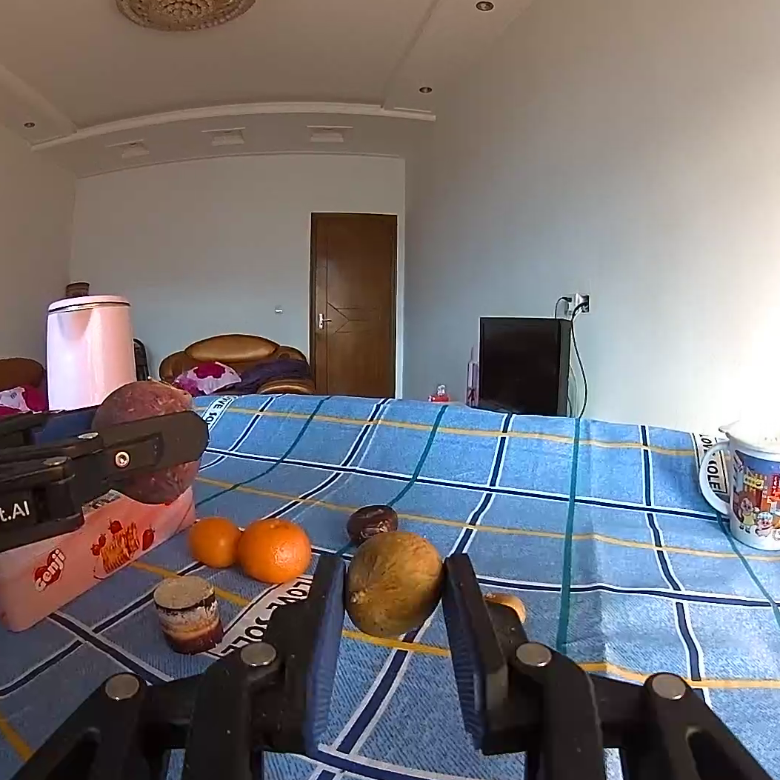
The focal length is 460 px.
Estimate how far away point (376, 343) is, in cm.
462.1
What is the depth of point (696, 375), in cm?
111.9
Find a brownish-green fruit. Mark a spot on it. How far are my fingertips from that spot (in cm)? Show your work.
Where the fingertips would meet: at (394, 575), depth ≈ 12.9 cm
Brownish-green fruit: at (394, 582), depth ≈ 10.8 cm
Ahead = object depth - fingertip depth = 10.8 - 12.9 = -2.1 cm
Right of the fingertips ≈ 0.0 cm
Down from the fingertips ≈ -0.4 cm
Total distance = √(ahead² + right² + down²) = √((-2.1)² + 0.0² + (-0.4)²) = 2.1 cm
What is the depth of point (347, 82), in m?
2.62
